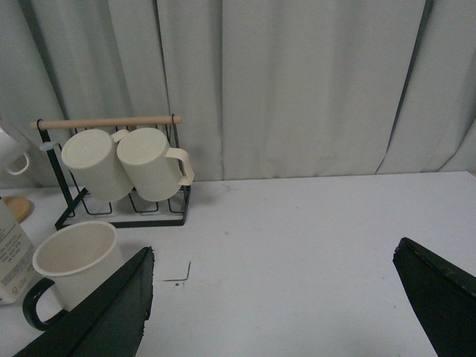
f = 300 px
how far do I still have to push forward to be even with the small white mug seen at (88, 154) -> 312 mm
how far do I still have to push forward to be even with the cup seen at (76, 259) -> 218 mm
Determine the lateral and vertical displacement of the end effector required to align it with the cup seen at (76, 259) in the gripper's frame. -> 229 mm left, then 223 mm down
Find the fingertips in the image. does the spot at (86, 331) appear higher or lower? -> lower
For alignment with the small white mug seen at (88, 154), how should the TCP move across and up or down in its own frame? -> 226 mm left, then 109 mm down
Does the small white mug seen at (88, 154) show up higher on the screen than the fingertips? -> yes
